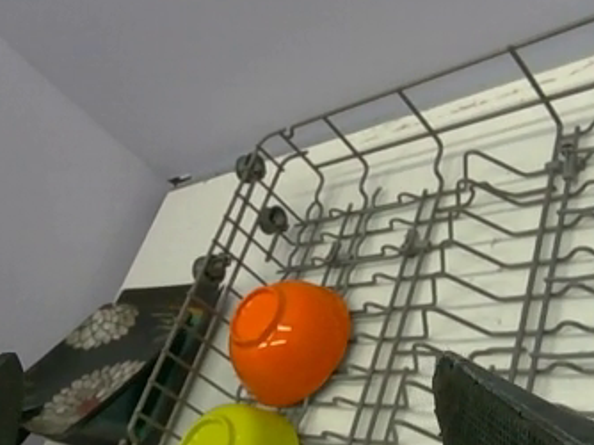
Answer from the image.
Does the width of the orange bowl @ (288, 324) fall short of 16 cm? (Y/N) Y.
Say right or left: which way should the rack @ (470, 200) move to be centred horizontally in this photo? Left.
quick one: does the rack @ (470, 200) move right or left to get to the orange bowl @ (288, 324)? Left.
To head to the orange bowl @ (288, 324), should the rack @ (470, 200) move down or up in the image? Down.
